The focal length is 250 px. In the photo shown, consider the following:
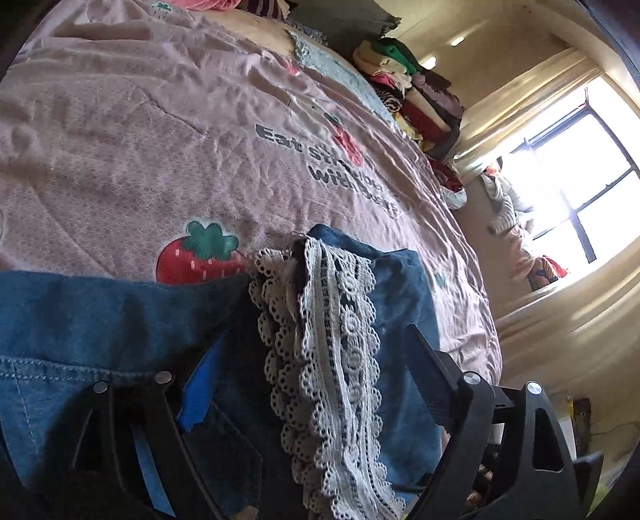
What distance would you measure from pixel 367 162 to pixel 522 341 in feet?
5.221

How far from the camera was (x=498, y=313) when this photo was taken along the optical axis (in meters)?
1.320

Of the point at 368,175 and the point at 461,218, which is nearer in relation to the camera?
the point at 368,175

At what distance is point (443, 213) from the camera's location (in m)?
0.526

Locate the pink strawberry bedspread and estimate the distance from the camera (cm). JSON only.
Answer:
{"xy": [159, 159], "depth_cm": 12.6}

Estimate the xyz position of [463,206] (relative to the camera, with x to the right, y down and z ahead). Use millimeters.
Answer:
(1033, -407, 1502)

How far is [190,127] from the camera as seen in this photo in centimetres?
15.1

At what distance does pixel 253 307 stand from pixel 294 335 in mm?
25

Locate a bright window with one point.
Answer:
[579,180]

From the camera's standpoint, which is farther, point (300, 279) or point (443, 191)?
point (443, 191)

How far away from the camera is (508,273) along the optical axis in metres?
1.323

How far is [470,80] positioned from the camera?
1577mm

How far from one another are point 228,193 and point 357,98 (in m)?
0.547

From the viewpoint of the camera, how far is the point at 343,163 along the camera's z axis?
0.280 metres

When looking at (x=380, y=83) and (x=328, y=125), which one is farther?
(x=380, y=83)

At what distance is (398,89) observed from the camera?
51.72 inches

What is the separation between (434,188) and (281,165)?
563 mm

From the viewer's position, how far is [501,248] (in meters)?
1.386

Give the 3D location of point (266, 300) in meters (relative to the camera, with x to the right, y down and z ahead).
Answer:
(-0.024, 0.017, 0.113)
